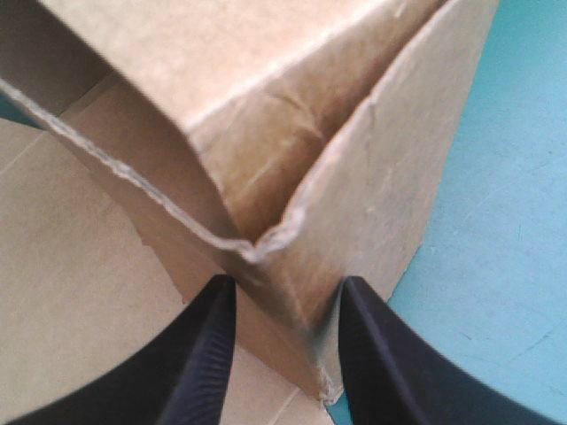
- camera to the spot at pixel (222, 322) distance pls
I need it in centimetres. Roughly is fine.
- 10 centimeters
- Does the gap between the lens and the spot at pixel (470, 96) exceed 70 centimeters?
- Nope
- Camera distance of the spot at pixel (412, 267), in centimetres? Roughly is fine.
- 25 centimeters
